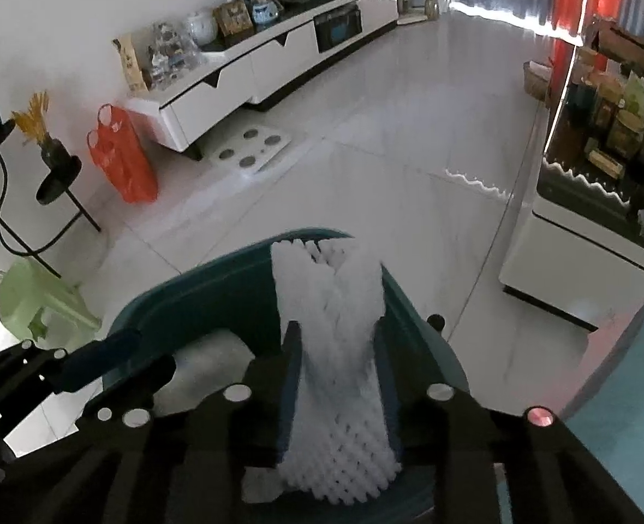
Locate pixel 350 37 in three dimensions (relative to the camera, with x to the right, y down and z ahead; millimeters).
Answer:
(170, -1468, 1844)

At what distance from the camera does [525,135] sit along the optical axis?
1292mm

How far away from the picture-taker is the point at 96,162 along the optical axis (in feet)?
3.658

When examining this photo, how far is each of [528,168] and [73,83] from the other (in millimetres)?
2033

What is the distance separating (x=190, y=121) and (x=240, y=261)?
131.6 cm

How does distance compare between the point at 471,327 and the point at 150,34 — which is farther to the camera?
the point at 150,34

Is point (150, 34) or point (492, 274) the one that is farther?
point (150, 34)

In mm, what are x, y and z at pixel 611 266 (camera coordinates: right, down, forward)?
(645, 18, 542)

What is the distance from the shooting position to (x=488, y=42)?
196.3 centimetres

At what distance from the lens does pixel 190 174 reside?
141.4cm

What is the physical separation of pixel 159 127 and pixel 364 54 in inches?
57.74

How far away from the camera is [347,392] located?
122mm

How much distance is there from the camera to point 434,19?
7.636 feet

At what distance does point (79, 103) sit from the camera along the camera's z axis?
43.54 inches

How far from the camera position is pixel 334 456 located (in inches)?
4.67

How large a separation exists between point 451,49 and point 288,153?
1.571 meters

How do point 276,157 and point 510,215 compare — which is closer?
point 510,215
